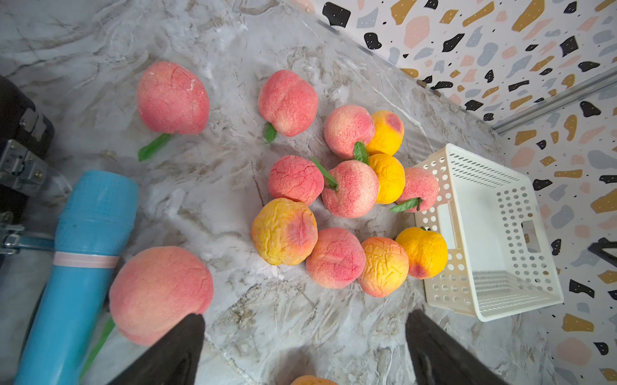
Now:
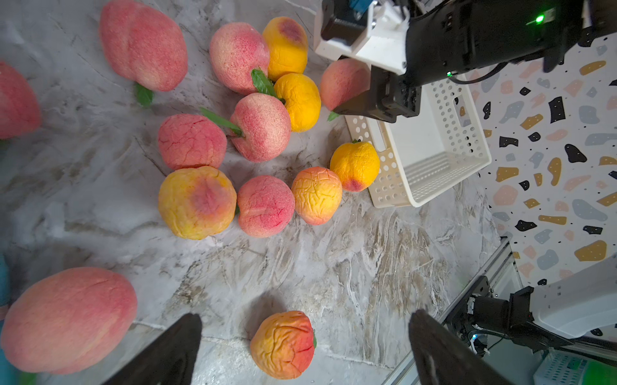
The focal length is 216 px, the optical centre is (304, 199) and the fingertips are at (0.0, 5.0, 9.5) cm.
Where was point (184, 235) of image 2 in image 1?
[268, 255]
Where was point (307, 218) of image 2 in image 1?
[368, 285]
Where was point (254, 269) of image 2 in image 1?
[302, 316]
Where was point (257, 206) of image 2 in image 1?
[334, 254]
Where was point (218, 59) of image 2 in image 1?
[335, 126]
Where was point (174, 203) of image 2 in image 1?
[274, 224]
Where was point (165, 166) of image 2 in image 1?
[266, 191]
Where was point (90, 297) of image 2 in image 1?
[189, 278]
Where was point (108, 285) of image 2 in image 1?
[202, 273]
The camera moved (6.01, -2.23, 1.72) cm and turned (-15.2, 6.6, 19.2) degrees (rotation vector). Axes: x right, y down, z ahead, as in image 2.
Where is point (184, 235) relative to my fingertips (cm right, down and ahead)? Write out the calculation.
Same point in image 1: (268, 255)
Lens distortion: small
Without the rotation = (268, 255) rotated by (15.2, -6.6, -19.2) degrees = (255, 211)
Parallax in x = 255 - 184 = 71 px
Pixels from centre = 255 - 304 = -49 px
Depth = (focal length * move right - pixels from centre * move ahead) / parallax = (216 * 6.01 - (-49) * 1.72) / 71 = (1298.16 - (-84.28)) / 71 = 1382.44 / 71 = 19.5 cm
Right of the camera: about -10.9 cm
Down from the camera: about 2.9 cm
Offset = (right, down, depth) - fingertips = (-10.9, 2.9, 19.5) - (0.0, 5.0, 9.5) = (-10.9, -2.1, 10.0) cm
Is that point where the fingertips would close? no
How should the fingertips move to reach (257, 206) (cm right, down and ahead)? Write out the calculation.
Same point in image 1: (334, 254)
Lens distortion: small
Without the rotation = (334, 254) rotated by (15.2, -6.6, -19.2) degrees = (315, 188)
Parallax in x = 315 - 257 = 58 px
Pixels from centre = 315 - 304 = 11 px
Depth = (focal length * move right - pixels from centre * move ahead) / parallax = (216 * 6.01 - 11 * 1.72) / 58 = (1298.16 - 18.92) / 58 = 1279.24 / 58 = 22.1 cm
Right of the camera = (x - centre x) * depth / focal length = (257 - 304) * 22.1 / 216 = -4.8 cm
Down from the camera = (y - centre y) * depth / focal length = (206 - 199) * 22.1 / 216 = 0.7 cm
Offset = (right, down, depth) - fingertips = (-4.8, 0.7, 22.1) - (0.0, 5.0, 9.5) = (-4.8, -4.3, 12.6) cm
Is that point where the fingertips would close? no
